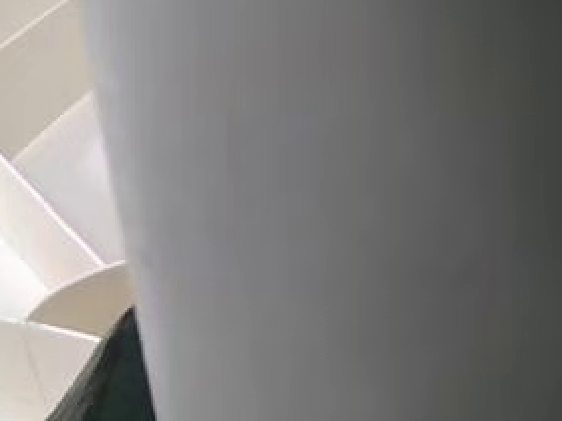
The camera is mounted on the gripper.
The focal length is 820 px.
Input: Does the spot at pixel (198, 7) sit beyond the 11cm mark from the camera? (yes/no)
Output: No
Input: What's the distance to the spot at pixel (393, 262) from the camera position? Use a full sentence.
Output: From the viewpoint of this photo, the spot at pixel (393, 262) is 4.9cm away.
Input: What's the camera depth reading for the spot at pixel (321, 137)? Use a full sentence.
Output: Seen from the camera, the spot at pixel (321, 137) lies at a depth of 4.7cm.
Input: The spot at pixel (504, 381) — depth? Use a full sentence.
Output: The distance between the lens and the spot at pixel (504, 381) is 5.2cm.
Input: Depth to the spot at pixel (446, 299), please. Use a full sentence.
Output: Measured from the camera, the spot at pixel (446, 299) is 5.0cm away.
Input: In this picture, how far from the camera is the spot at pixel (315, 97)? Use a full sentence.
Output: Seen from the camera, the spot at pixel (315, 97) lies at a depth of 4.6cm.
